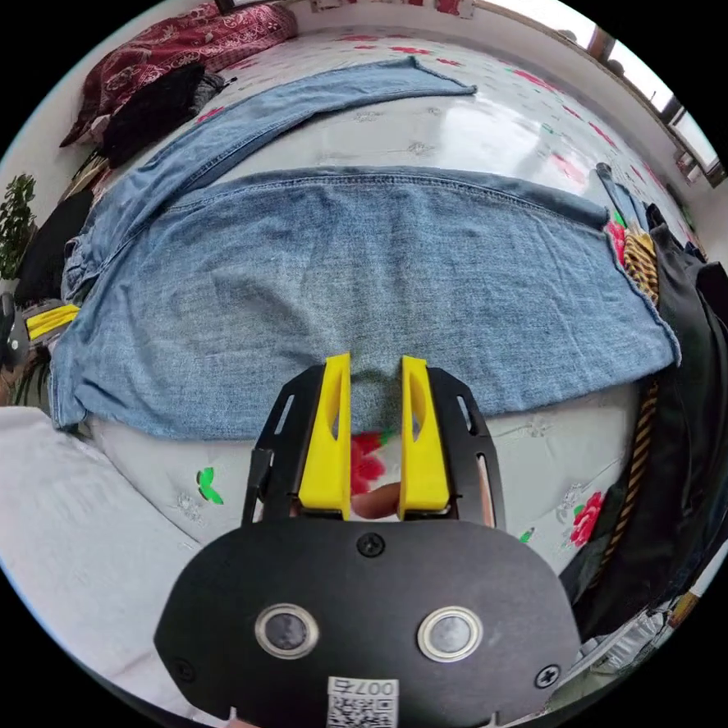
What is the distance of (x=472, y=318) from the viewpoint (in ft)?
0.472

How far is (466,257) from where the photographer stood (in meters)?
0.151

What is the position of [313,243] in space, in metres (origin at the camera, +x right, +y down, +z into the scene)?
(-0.036, -0.087, 0.151)

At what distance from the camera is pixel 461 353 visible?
5.52 inches

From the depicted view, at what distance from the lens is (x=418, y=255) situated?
0.488 ft

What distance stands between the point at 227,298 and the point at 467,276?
0.172 meters

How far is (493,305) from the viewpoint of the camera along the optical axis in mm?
145

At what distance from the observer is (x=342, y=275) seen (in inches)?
5.80

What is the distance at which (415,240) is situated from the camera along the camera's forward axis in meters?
0.150

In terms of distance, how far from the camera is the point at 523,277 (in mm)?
150

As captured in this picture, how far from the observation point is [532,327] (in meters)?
0.145

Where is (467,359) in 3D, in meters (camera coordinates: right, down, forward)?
(0.067, -0.003, 0.140)

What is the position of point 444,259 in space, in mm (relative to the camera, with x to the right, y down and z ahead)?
(58, -75, 150)
